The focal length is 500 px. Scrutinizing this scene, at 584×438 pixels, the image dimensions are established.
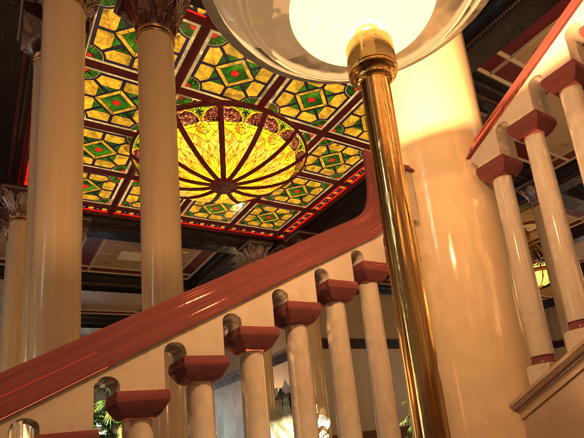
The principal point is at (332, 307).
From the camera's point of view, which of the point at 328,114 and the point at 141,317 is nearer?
the point at 141,317

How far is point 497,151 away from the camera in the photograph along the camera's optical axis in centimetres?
151

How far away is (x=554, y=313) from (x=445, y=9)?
2493 centimetres

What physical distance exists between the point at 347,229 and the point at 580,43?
828 millimetres

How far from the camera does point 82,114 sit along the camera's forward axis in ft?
14.2

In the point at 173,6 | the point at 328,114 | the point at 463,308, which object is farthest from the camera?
the point at 328,114

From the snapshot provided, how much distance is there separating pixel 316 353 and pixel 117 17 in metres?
7.04

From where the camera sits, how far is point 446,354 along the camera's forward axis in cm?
147

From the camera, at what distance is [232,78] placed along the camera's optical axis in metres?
6.88

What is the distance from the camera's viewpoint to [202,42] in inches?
242

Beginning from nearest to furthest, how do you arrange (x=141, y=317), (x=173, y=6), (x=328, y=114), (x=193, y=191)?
(x=141, y=317) → (x=173, y=6) → (x=328, y=114) → (x=193, y=191)

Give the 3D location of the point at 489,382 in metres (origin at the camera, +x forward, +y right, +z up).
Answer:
(1.40, 0.45, -0.21)

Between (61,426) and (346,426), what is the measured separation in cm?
64

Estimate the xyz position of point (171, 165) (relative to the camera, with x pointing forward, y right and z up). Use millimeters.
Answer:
(4598, -1499, 1314)

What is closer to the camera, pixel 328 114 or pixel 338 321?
pixel 338 321

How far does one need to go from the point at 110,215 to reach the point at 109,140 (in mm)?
2509

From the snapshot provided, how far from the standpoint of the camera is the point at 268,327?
115 cm

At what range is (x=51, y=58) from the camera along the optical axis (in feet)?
14.0

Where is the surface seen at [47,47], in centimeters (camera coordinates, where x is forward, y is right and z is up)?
(430, -249, 226)

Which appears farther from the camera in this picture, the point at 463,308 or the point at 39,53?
the point at 39,53

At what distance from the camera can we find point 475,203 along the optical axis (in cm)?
155

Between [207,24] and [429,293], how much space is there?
5.79m

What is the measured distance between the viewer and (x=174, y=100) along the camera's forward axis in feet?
16.0
